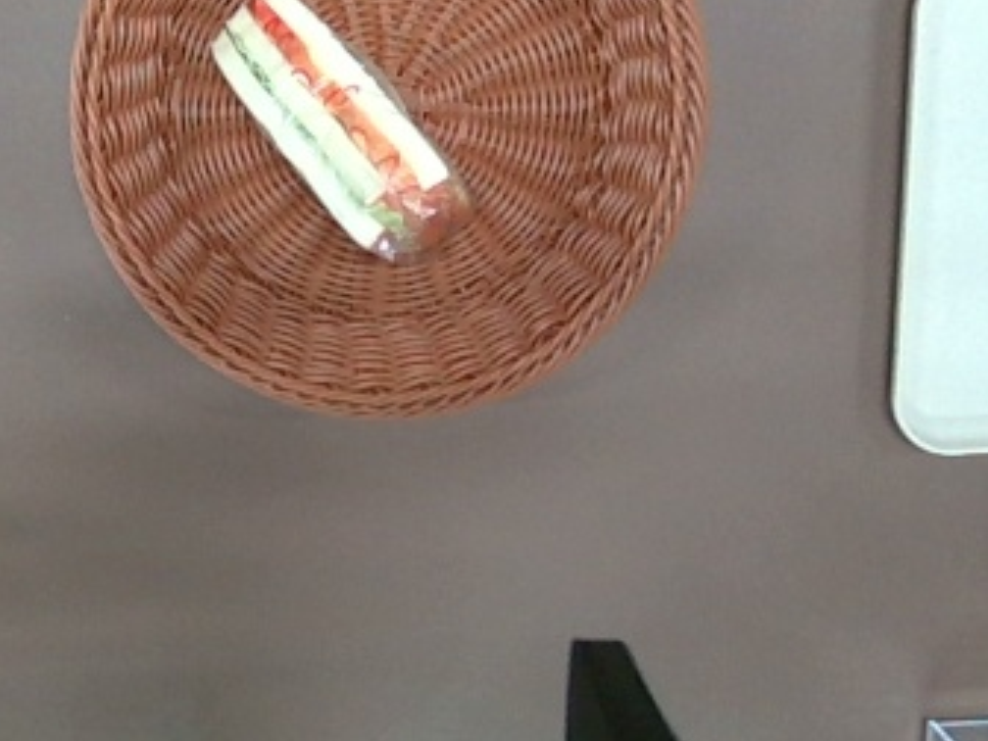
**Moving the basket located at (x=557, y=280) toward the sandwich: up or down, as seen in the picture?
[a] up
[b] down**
[a]

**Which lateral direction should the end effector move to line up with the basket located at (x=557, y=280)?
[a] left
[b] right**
[b]

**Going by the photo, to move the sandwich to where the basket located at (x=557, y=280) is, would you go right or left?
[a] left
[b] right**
[b]

